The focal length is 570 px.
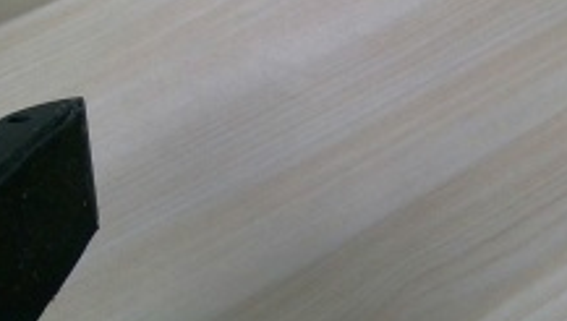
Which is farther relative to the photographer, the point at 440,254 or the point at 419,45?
the point at 419,45

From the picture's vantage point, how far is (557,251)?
173mm

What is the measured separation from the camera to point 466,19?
20.0 cm

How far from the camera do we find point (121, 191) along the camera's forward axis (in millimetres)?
179

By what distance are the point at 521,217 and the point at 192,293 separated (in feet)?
0.341

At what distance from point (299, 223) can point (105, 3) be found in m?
0.104

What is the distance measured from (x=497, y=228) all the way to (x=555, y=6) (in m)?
0.089

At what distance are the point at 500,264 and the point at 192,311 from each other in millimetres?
93

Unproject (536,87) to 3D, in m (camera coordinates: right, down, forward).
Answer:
(0.088, -0.025, 0.191)

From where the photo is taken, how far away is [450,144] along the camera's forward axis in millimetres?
185

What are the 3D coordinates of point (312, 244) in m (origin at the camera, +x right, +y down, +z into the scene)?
(0.009, 0.025, 0.175)

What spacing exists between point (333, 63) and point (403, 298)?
8.0cm

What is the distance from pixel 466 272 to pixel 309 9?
0.340 ft

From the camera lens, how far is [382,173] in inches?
7.14

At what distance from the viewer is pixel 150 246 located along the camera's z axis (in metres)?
0.174

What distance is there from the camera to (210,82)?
0.191 m

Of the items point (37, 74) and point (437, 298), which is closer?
point (437, 298)

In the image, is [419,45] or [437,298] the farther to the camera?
[419,45]

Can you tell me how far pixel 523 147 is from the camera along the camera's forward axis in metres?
0.184

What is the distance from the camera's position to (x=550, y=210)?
17.8 centimetres

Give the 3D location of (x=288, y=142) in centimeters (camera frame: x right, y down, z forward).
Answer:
(0.2, -0.6, 18.5)
